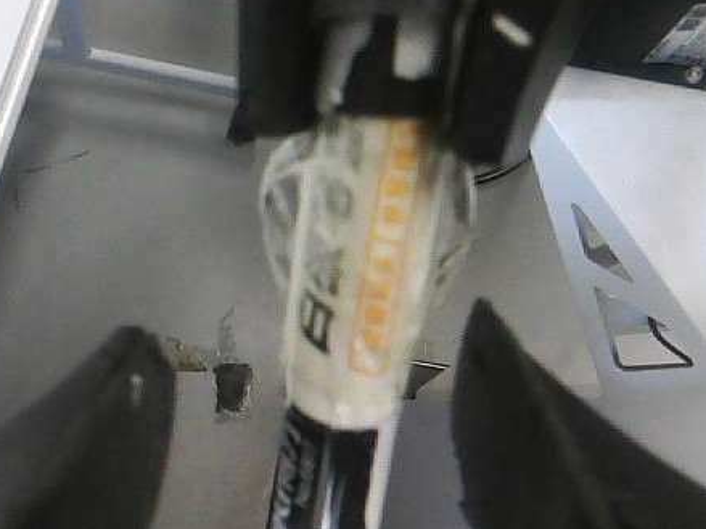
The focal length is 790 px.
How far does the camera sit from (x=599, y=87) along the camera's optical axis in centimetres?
42.9

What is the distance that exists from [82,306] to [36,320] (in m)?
0.06

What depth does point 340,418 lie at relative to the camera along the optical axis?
101 millimetres

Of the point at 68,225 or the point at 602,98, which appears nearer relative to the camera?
the point at 602,98

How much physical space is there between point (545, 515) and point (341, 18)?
0.196ft

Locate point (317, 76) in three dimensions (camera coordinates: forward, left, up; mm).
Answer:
(90, 4, 22)

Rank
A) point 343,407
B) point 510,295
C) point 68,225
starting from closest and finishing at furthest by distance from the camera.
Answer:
1. point 343,407
2. point 68,225
3. point 510,295

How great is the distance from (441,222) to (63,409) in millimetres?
50

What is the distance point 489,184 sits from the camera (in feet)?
4.20

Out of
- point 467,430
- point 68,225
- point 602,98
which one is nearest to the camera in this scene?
point 467,430

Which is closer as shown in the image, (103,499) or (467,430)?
(103,499)

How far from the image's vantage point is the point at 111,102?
47.30 inches

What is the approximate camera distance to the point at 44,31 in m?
0.47

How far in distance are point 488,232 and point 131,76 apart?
2.008 ft

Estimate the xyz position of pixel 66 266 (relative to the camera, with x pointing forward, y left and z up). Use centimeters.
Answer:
(109.2, 40.0, -0.2)

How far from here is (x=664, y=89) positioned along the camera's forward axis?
1.429 feet

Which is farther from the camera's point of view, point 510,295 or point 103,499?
point 510,295

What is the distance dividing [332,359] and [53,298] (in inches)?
41.49

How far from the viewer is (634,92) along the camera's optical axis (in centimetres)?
43.3

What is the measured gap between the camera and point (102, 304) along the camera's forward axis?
1.08m

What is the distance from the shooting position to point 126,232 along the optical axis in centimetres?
113.0

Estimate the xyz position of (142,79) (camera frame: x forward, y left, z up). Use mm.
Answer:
(1206, 330, 289)

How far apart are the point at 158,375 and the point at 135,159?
1.11m
